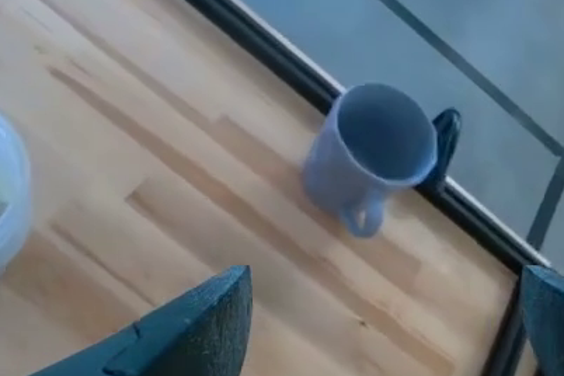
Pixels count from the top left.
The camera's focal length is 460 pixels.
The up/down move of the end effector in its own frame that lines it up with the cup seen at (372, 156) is 4.7 cm down.
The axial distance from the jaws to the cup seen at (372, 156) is 29.8 cm.
